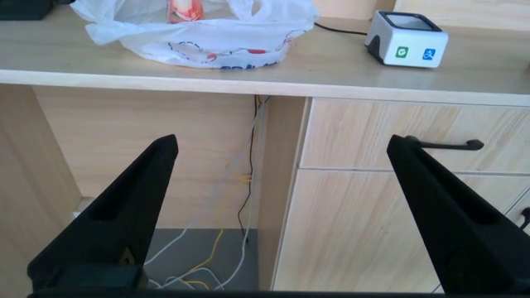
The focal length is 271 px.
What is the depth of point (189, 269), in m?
1.132
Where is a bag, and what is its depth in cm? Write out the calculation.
Position in the image: (207, 41)
Edges: (89, 34), (301, 34)
Apparent span = 301 − 89 = 212 px
Physical span ≈ 28.8 cm
Distance = focal length × physical span / apparent span = 271 × 28.8 / 212 = 36.8 cm
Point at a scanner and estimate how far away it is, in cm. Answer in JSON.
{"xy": [407, 37], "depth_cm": 42.6}
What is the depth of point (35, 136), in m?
0.851
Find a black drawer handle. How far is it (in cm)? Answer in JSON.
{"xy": [448, 145], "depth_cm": 42.7}
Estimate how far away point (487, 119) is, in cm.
41.7
